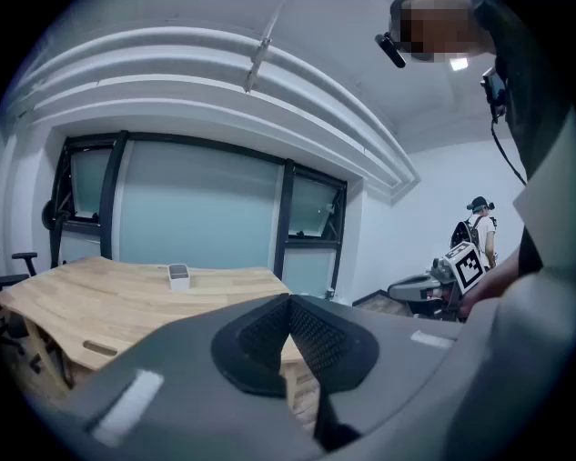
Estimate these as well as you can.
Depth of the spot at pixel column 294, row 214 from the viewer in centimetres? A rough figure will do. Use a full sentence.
Measured from the camera, the spot at pixel column 294, row 214 is 181 cm away.
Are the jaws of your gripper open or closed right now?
Open.
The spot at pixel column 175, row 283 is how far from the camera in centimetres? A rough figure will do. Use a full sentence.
Looking through the camera, the spot at pixel column 175, row 283 is about 50 cm away.
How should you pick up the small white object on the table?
Grip it gently by its sides and lift it straight up so it doesn't tip over.
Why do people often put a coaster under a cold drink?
A coaster catches the moisture that forms on the glass, so it doesn't leave a mark on the table.
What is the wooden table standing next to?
The window with frosted panes.
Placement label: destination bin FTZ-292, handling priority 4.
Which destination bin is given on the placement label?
The destination bin on the label is FTZ-292.
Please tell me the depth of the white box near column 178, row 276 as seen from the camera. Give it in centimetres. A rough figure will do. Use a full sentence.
In camera coordinates, the white box near column 178, row 276 has a depth of 55 cm.
